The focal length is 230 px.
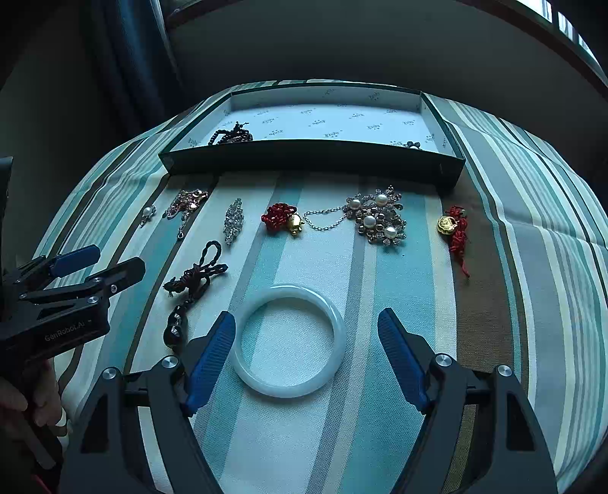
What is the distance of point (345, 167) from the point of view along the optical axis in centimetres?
20.3

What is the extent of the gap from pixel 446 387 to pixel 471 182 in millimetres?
222

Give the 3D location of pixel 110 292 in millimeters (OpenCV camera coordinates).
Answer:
(-125, 24, 108)

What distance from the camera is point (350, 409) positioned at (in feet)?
0.347

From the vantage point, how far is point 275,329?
137 mm

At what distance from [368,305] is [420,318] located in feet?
0.115

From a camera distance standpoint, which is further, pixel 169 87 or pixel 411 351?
pixel 169 87

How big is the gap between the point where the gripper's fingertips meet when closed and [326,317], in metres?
0.014

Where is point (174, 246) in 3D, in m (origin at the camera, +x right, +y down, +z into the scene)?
(-0.117, -0.008, 0.185)

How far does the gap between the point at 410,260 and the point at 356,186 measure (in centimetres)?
8.4

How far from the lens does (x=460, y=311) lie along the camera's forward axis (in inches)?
5.00

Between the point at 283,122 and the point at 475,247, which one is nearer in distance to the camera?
the point at 475,247

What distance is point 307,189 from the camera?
20.3 cm

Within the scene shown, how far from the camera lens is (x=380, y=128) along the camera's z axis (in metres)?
0.258

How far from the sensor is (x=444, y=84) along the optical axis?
0.513 m

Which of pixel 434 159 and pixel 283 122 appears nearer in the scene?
pixel 434 159

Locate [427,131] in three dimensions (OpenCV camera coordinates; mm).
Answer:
(164, -168, 253)

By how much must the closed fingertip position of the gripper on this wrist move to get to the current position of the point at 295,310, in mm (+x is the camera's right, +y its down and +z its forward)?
(-8, -2, 14)

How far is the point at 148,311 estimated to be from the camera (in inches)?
5.95

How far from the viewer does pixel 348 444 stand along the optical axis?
94mm

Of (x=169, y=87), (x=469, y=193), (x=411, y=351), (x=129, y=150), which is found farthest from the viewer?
(x=169, y=87)

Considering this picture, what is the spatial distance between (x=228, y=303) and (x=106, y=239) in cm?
20.6

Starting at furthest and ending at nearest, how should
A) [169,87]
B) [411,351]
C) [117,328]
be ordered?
[169,87] > [117,328] > [411,351]

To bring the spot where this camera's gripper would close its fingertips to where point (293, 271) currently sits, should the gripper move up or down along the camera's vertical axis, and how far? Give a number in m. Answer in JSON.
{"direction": "up", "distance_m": 0.025}

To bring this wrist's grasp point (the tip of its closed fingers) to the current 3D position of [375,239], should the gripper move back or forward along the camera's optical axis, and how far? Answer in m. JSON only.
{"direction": "forward", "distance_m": 0.037}

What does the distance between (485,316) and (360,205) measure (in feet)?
0.415

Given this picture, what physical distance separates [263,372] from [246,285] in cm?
6.0
